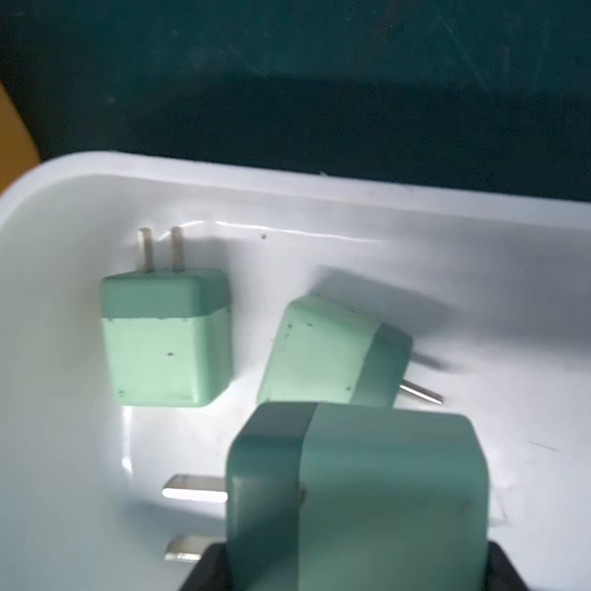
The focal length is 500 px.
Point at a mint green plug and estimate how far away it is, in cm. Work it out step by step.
Location: (341, 356)
Opposite edges: (274, 344), (402, 384)
Span in the image = sqrt((402 - 274)**2 + (384 - 344)**2) = 134 px
Physical span ~ 4.7 cm
Distance = focal length * physical span / span in the image = 500 * 4.7 / 134 = 17.5 cm
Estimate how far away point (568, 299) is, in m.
0.180
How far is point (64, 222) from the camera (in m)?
0.163
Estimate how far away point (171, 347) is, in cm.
18.1
